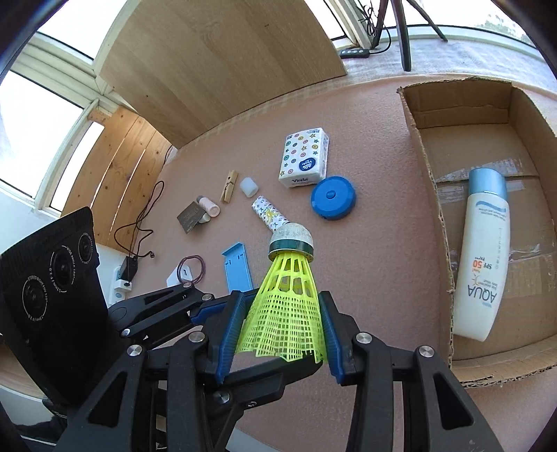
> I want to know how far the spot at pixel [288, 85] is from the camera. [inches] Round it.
14 inches
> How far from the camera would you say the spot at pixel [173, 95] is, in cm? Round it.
40 centimetres
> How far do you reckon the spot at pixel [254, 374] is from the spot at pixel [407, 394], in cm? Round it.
6 centimetres
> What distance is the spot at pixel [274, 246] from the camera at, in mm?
120 millimetres
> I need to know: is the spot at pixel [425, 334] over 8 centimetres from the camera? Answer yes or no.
yes
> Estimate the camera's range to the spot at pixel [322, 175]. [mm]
235 millimetres
